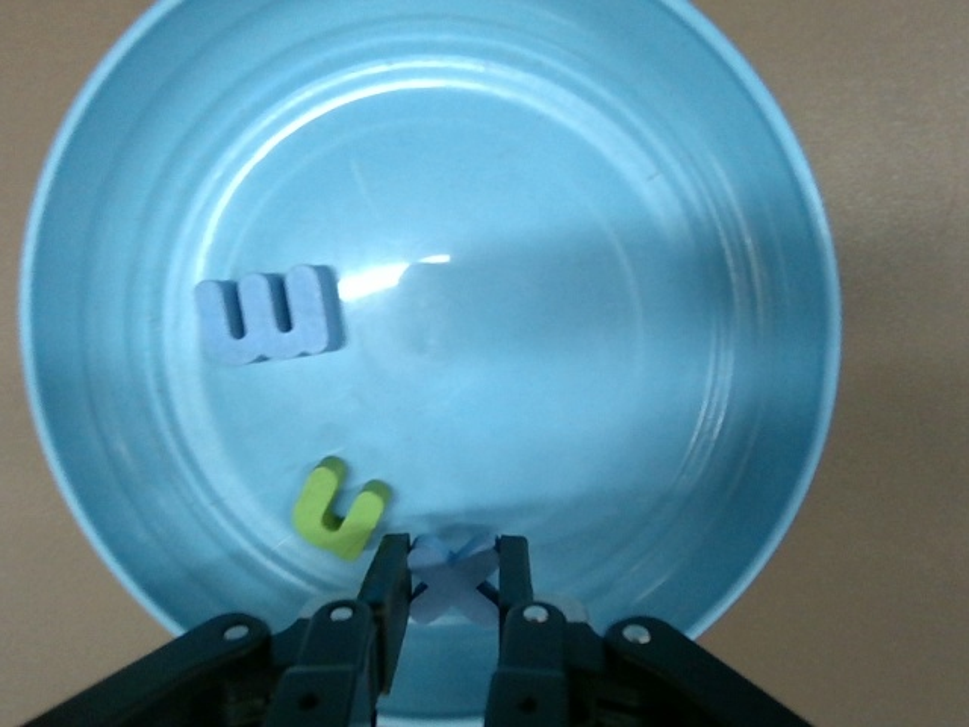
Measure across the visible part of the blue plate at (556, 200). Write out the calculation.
Real size ≈ 19.7 cm
Edges: (21, 317), (838, 317)
Size in pixels = 838 - 21 = 817 px
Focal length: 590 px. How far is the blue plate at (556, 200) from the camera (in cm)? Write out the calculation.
Depth = focal length · real size / size in pixels = 590 · 19.7 / 817 = 14.2 cm
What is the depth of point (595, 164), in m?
0.151
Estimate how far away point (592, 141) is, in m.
0.150
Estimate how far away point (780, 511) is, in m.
0.141
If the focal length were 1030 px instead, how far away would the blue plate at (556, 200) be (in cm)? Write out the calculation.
Depth = focal length · real size / size in pixels = 1030 · 19.7 / 817 = 24.8 cm
